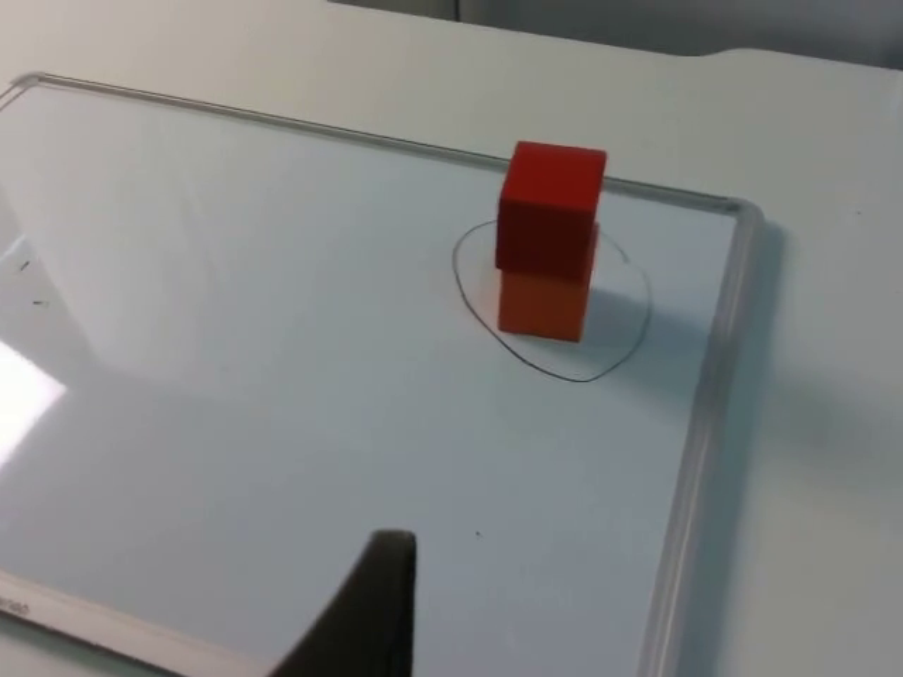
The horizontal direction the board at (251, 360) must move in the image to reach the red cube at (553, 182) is right.
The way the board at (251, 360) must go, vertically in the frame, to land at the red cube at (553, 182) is up.
